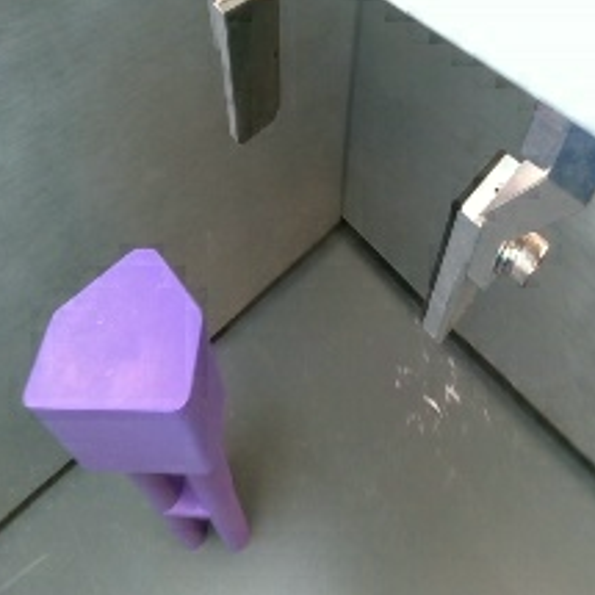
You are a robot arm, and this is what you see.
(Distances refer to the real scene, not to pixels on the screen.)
est. distance the spot at pixel (291, 59) to the spot at pixel (76, 222) - 17.9 cm
the spot at pixel (76, 222) camera range - 27.4 cm
the spot at pixel (488, 70) range from camera - 28.3 cm
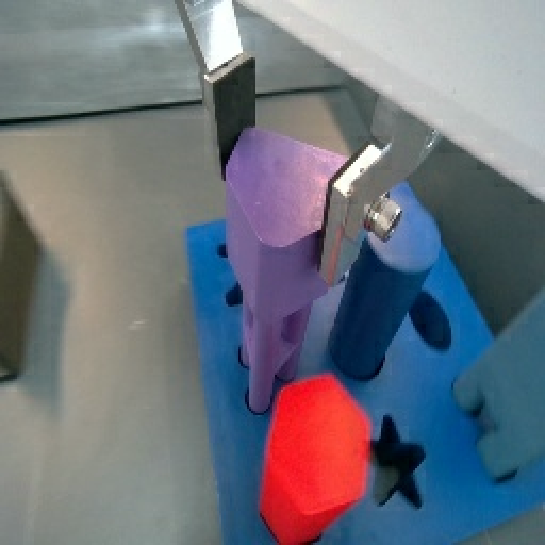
est. distance the spot at pixel (465, 411) to the spot at pixel (18, 439) - 34.1 cm
the spot at pixel (465, 411) camera range - 23.4 cm
the spot at pixel (18, 439) range from camera - 26.3 cm
